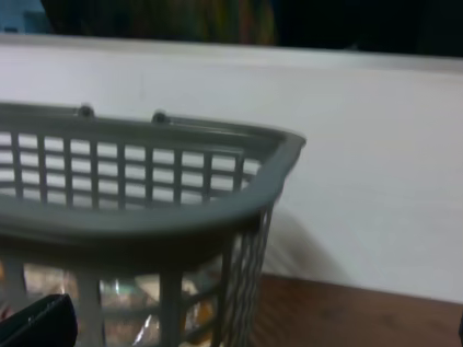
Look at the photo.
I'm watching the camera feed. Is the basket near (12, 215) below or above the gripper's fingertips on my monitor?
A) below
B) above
B)
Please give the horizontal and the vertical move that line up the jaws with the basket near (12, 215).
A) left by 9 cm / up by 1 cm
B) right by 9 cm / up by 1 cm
A)
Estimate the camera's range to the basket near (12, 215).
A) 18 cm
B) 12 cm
B)
